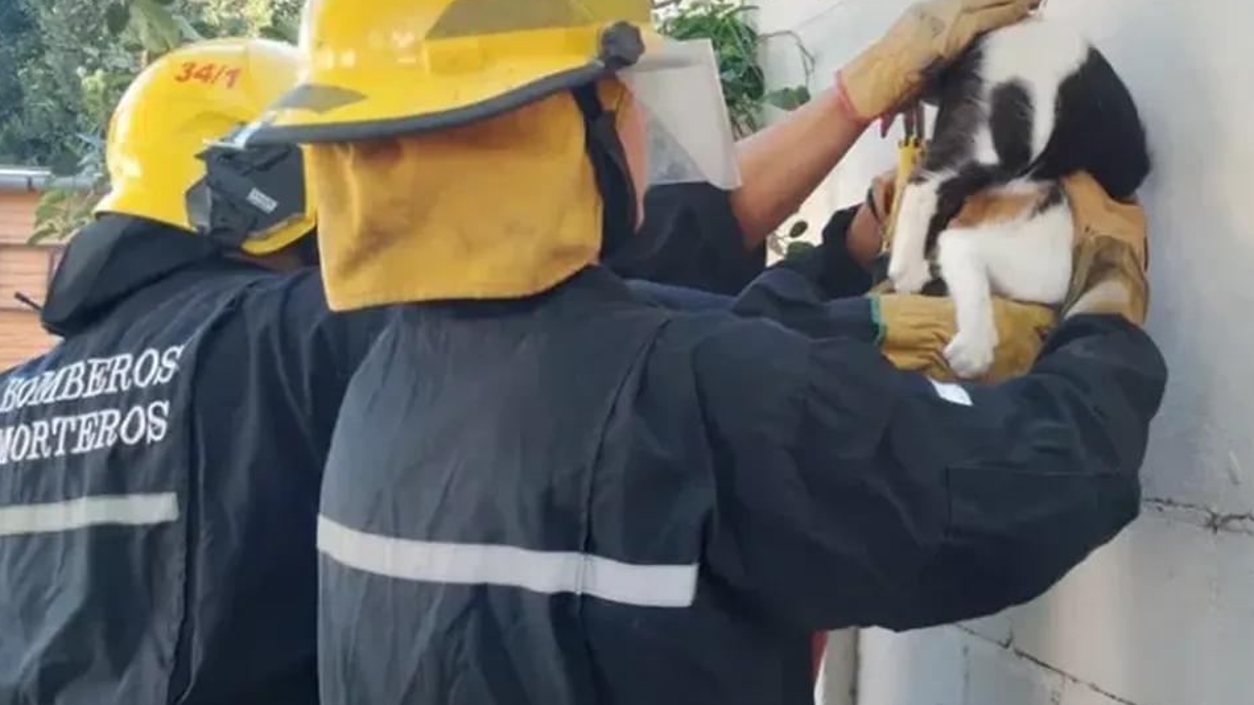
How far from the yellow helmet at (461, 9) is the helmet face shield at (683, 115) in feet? 0.7 ft
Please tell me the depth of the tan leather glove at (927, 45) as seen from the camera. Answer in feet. 5.2 ft
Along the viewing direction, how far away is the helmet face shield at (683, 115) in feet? 5.1 ft
